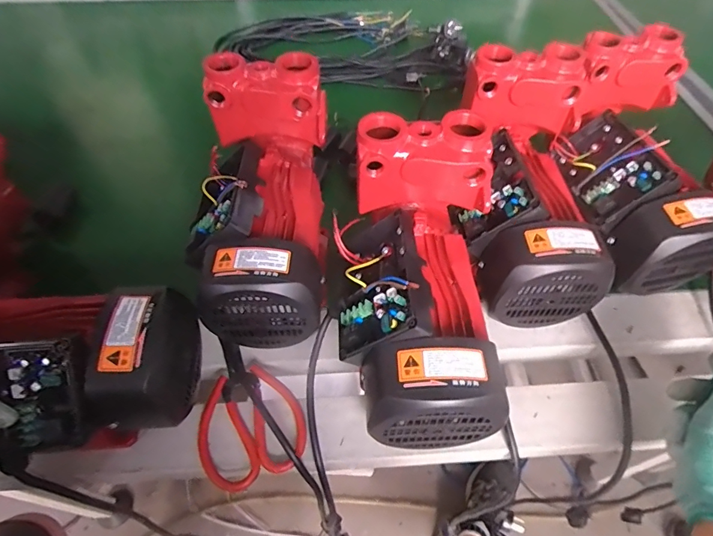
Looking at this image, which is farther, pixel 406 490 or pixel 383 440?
pixel 406 490

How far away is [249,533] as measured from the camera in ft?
3.200

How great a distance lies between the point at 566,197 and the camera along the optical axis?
446mm

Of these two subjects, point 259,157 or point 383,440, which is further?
point 259,157

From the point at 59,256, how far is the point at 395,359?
0.506 metres

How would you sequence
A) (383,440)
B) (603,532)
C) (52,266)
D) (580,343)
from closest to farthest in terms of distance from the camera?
(383,440) → (580,343) → (52,266) → (603,532)

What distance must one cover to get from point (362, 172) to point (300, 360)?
0.219 metres

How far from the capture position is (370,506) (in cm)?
101.0

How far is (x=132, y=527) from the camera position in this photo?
38.48 inches

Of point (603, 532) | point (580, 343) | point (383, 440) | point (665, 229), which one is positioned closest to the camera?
point (383, 440)

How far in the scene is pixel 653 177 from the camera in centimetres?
43.6

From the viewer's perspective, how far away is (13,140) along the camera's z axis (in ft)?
1.455

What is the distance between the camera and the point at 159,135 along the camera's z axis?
91.1 centimetres

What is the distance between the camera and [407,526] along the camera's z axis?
0.987 metres

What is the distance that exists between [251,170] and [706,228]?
0.453 m

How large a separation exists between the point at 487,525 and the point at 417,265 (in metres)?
0.782

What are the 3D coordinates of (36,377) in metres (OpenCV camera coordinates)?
(-0.234, 0.080, 0.310)

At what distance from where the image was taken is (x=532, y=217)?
0.403 m

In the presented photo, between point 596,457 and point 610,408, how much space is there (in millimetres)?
747

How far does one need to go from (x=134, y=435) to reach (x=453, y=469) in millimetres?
857

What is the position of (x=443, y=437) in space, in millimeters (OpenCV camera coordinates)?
(76, 146, 367)

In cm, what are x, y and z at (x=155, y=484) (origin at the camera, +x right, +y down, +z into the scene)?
(-48.8, 52.6, 102.9)
